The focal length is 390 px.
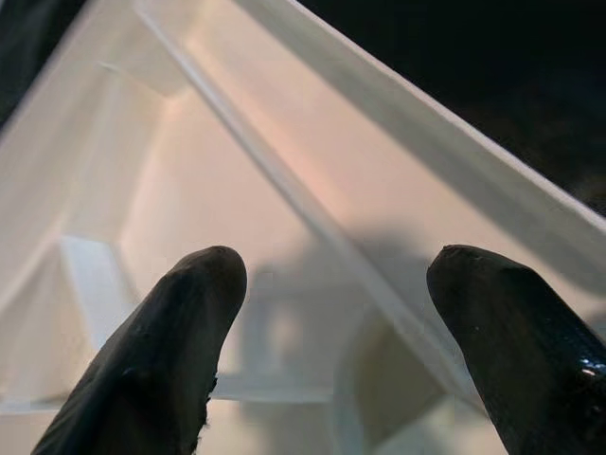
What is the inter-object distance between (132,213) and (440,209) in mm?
160

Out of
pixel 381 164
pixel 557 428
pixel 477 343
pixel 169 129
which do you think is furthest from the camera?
pixel 169 129

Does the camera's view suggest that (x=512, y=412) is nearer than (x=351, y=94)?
Yes

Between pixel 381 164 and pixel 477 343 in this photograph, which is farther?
pixel 381 164

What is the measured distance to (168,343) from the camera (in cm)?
6.4

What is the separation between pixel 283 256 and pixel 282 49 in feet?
0.305

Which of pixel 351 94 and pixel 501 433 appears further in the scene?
pixel 351 94

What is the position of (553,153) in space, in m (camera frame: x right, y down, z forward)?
(0.070, -0.021, 0.109)

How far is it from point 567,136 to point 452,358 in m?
0.071

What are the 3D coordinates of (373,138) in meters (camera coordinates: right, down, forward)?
(0.024, -0.031, 0.137)

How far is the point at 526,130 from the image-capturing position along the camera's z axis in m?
0.113

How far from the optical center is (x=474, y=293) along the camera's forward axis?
8.2cm

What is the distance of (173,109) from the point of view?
8.08 inches

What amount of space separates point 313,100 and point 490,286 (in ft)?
0.347

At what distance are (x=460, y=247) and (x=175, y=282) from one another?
0.218ft

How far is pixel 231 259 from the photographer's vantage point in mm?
103

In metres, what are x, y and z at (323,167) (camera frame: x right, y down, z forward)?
(0.007, -0.024, 0.152)

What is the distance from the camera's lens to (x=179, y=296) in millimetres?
71

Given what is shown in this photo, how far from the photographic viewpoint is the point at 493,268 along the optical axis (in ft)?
0.253

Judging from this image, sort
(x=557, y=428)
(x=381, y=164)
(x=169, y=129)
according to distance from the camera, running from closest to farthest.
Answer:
(x=557, y=428) → (x=381, y=164) → (x=169, y=129)

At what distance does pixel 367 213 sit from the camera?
13.6 cm

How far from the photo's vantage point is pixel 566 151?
0.108 metres

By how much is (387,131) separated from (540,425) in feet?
0.320
